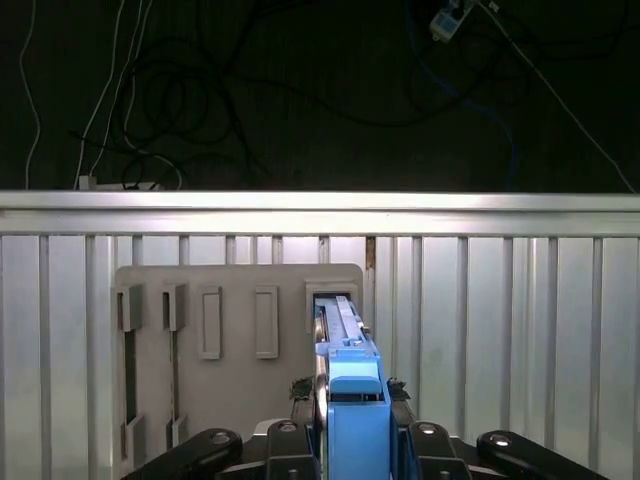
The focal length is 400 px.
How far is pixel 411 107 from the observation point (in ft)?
3.785

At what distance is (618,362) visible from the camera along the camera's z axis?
342 mm

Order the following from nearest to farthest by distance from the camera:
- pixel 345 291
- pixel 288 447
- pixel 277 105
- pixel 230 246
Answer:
pixel 288 447, pixel 345 291, pixel 230 246, pixel 277 105

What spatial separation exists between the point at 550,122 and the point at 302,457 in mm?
1341

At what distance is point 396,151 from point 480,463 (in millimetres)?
1120

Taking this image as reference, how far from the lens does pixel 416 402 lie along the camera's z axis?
1.116 ft

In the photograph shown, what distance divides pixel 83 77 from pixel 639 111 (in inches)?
65.30

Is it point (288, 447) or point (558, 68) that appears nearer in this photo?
point (288, 447)

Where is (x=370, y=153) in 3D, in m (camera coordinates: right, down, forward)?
(0.148, -0.267, 1.155)

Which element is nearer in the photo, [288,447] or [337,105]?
[288,447]

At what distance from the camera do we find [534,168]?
117.0cm

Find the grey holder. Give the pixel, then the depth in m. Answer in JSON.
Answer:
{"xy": [239, 300], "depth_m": 0.325}

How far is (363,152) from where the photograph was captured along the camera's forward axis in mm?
1155

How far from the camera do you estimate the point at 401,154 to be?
1.158 m

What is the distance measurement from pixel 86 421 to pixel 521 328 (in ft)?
1.254

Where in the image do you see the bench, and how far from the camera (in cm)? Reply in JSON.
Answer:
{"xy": [500, 330], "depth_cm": 34.0}

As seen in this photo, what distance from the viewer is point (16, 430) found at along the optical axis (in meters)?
0.335

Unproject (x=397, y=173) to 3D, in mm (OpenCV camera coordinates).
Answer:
(228, -210, 1160)

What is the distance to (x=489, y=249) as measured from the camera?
0.339 m
